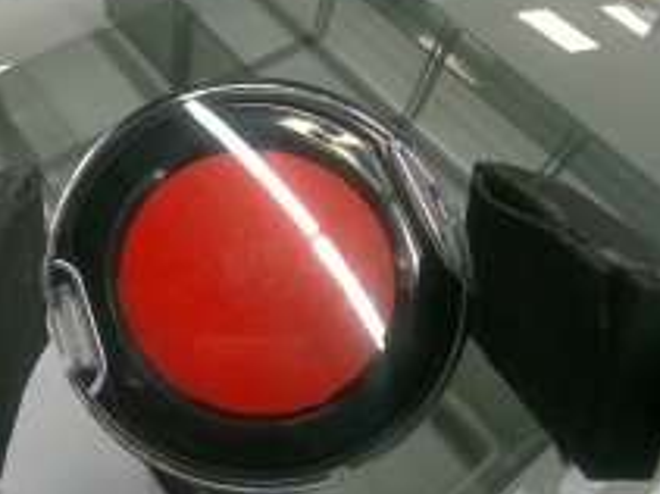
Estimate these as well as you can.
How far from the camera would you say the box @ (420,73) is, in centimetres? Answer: 23.2
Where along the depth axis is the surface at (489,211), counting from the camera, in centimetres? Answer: 9.9
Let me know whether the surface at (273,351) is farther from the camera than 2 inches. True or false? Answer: True.
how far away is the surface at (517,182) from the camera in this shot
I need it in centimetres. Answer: 10.1
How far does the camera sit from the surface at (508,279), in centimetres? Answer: 9.7
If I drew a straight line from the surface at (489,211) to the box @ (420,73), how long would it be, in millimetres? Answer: 142
